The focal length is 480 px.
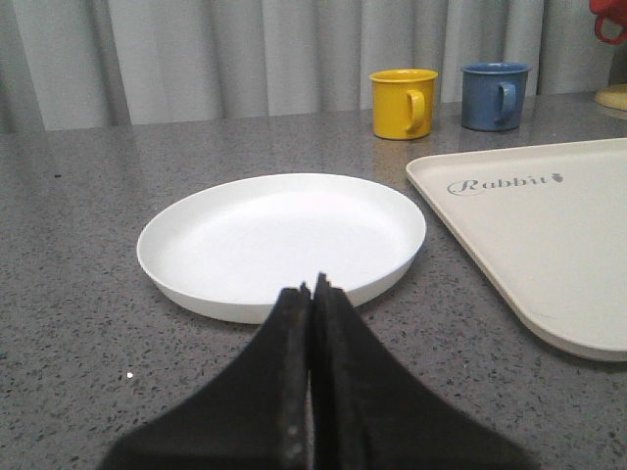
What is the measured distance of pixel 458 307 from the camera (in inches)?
10.06

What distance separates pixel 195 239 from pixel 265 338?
26.6 cm

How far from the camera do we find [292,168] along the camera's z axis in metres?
0.49

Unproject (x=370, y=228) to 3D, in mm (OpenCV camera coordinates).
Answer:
(41, 11, 351)

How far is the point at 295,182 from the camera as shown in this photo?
0.41m

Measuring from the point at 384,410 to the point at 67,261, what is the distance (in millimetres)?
318

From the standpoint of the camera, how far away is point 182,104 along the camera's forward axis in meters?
0.70

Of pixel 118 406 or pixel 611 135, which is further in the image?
pixel 611 135

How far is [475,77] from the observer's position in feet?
1.82

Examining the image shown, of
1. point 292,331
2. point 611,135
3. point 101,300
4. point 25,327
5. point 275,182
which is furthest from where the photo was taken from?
point 611,135

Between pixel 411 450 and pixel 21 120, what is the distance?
794mm

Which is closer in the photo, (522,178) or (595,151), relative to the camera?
(522,178)

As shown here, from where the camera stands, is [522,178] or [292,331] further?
[522,178]

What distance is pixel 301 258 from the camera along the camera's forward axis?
1.034ft

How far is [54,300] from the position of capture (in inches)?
11.28

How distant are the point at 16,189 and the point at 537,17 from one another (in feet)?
2.29

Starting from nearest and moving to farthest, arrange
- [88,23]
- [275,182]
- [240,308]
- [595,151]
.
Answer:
[240,308] < [275,182] < [595,151] < [88,23]

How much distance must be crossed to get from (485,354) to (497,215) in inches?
6.13

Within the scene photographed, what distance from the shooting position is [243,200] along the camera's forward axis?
0.40 metres

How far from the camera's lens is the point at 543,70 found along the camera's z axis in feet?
2.42

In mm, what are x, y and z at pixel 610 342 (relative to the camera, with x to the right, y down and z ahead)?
(136, 59, 223)

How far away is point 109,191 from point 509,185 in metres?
0.36

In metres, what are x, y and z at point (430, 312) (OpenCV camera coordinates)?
(0.061, 0.052, 0.253)
